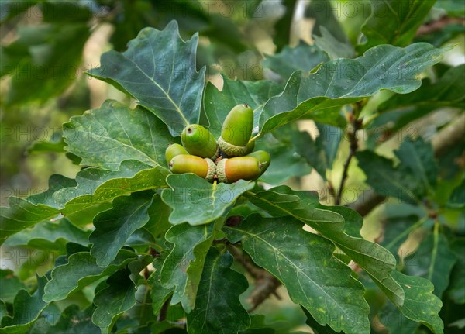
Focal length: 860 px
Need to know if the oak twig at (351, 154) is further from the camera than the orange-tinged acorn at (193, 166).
Yes.

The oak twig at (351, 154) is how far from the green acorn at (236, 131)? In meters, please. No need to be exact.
Roughly 0.19 m.

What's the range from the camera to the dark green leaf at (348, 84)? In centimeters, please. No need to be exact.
Roughly 42 cm.

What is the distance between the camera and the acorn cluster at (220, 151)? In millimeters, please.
Roughly 429 mm.

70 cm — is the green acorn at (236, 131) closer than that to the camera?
Yes.

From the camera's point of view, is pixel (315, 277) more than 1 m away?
No.

